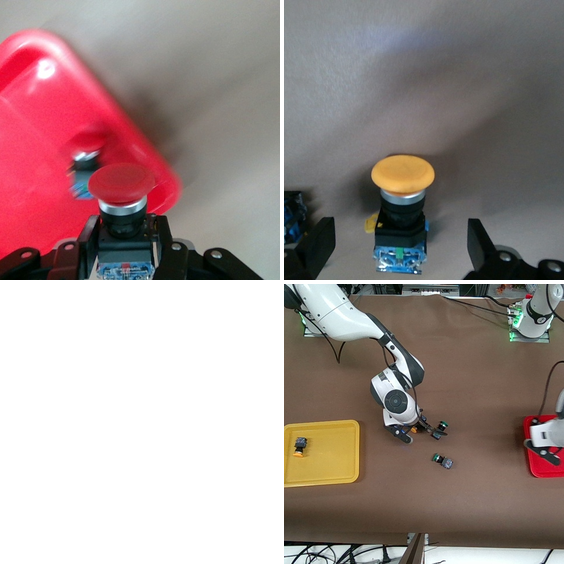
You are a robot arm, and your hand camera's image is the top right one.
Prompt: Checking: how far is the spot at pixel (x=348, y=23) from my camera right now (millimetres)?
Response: About 132 millimetres.

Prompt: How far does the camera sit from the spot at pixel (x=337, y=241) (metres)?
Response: About 0.182 metres.

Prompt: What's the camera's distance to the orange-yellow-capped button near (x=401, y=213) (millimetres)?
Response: About 142 millimetres.

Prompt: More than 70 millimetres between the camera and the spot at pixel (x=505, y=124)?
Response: Yes.

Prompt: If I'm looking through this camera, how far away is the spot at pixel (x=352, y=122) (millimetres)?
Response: About 150 millimetres.

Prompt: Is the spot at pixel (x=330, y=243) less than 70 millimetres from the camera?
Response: No.

